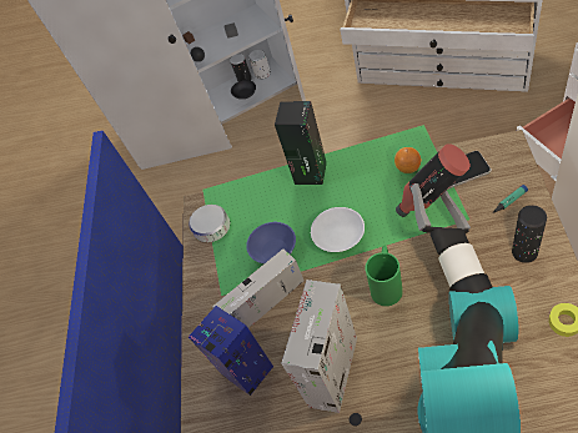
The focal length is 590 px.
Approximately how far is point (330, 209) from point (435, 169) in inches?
10.47

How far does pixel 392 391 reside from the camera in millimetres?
1053

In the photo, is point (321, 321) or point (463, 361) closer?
point (463, 361)

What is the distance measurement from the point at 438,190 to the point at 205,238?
51.9 cm

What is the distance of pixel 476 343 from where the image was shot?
2.717 feet

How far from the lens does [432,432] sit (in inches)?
26.87

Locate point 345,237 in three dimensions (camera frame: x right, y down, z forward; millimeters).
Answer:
(122, 46, 1269)

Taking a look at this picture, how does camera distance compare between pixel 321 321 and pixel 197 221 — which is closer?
pixel 321 321

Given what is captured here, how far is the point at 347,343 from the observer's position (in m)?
1.06

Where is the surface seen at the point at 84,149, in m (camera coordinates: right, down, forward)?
(-0.875, -0.287, 2.750)

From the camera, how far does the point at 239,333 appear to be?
0.98 m

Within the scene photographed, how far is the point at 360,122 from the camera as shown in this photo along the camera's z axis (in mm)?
2502

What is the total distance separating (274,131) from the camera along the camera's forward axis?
257.6 cm

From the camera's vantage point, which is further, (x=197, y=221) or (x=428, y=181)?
(x=197, y=221)

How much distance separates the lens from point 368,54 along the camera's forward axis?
248.6 cm

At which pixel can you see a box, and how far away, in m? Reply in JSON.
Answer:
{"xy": [262, 288], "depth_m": 1.150}

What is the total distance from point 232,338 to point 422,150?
2.185 ft

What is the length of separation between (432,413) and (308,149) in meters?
0.72

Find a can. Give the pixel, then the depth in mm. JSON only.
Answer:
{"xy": [528, 233], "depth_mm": 1055}
